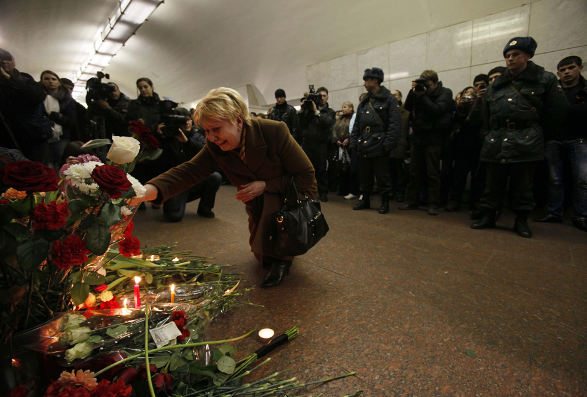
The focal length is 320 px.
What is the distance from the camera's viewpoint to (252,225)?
2168 mm

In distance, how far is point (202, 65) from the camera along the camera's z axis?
992cm

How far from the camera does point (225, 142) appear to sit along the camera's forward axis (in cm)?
174

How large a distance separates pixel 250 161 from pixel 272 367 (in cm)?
109

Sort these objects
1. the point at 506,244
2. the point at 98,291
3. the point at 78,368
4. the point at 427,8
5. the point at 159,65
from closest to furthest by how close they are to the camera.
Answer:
1. the point at 78,368
2. the point at 98,291
3. the point at 506,244
4. the point at 427,8
5. the point at 159,65

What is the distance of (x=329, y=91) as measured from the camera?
6827 millimetres

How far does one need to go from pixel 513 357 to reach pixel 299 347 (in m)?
0.87

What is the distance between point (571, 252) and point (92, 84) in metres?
4.78

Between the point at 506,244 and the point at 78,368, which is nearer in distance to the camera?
the point at 78,368

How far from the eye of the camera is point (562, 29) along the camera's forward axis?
3977 millimetres

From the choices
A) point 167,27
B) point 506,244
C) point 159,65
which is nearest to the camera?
point 506,244

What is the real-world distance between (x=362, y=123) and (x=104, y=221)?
351 centimetres

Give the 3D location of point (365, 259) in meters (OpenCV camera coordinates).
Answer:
(0.53, 0.45, 2.35)

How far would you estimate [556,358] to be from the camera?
4.25 feet

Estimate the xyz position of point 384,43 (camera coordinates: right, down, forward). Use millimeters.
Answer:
(1646, -2820, 5788)

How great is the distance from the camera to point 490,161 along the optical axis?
2968 mm

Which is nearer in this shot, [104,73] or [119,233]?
[119,233]

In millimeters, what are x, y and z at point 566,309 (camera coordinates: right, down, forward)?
(1415, 578, 1648)

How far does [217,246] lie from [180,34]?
793cm

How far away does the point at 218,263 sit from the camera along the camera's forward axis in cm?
235

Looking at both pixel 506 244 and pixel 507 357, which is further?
pixel 506 244

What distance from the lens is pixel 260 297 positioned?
183 cm

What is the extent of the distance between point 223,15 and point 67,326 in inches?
311
